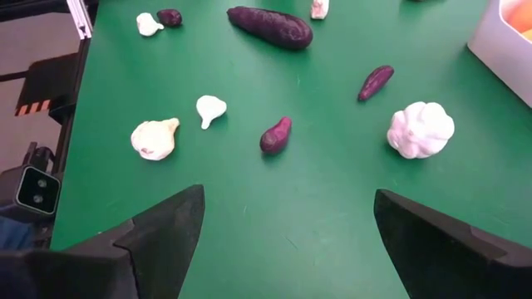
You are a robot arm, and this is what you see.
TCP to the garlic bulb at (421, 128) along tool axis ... 16 centimetres
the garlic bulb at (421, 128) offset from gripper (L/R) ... Right: 14 centimetres
